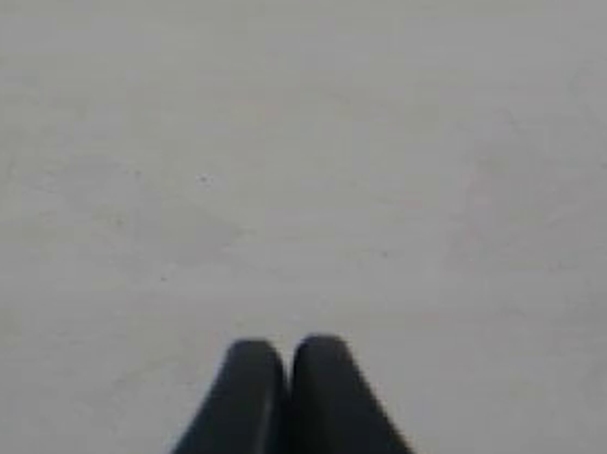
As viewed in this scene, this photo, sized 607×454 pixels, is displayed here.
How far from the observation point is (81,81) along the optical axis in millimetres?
469

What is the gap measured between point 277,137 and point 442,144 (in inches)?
2.69

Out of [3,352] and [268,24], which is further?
[268,24]

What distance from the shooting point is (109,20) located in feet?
1.681

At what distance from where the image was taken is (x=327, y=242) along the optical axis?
0.393 meters

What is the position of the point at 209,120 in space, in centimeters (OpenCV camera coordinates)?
(-3.9, -4.5, 44.9)

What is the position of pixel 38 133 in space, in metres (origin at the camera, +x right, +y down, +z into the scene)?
(-0.109, -0.038, 0.438)

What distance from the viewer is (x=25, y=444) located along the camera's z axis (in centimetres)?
31.9

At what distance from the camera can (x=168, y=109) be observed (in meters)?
0.455

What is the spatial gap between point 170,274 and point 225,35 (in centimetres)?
16.9

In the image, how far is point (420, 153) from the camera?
1.435 feet

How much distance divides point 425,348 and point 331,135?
0.399ft

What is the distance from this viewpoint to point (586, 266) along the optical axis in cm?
38.8

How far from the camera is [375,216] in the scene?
0.405 metres

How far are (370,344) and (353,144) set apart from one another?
4.38 inches

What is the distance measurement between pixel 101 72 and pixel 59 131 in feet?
0.157

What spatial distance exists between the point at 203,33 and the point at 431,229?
6.65 inches

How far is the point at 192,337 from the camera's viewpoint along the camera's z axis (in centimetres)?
35.4

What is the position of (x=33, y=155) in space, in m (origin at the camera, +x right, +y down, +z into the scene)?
(-0.108, -0.029, 0.426)
